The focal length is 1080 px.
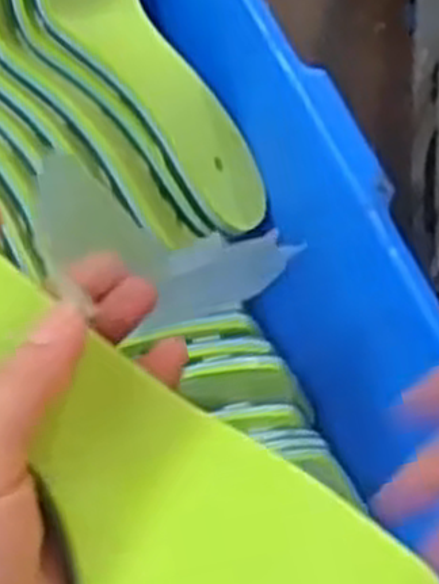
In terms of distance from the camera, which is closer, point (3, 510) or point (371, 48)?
point (3, 510)

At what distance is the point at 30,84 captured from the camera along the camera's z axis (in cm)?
54.3

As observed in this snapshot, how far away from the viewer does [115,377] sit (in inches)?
13.27

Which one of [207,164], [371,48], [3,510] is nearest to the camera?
[3,510]

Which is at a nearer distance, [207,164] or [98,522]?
[98,522]

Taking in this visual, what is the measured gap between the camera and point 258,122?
1.876ft

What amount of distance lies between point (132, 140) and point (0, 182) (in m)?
0.074

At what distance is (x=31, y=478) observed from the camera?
0.307 meters

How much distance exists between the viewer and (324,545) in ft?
1.053

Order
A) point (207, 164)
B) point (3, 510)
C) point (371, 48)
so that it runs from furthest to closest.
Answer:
point (371, 48), point (207, 164), point (3, 510)

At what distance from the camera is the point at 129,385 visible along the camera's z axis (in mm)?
338

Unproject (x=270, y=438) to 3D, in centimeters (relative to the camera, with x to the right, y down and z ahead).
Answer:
(2.5, 7.3, 54.5)

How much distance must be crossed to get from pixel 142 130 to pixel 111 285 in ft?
0.679

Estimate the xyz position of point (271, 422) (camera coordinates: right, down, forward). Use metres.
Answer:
(0.027, 0.067, 0.564)

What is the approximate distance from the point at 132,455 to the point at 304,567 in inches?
2.41

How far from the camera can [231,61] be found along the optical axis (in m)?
0.571

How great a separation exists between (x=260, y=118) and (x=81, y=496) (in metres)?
0.294

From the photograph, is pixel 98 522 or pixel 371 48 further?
pixel 371 48

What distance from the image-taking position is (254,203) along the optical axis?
563 mm

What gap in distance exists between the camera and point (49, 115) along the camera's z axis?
54.4cm

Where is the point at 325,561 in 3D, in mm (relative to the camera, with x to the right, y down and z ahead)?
(31, 79, 319)

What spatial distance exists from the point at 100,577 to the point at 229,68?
0.329 metres
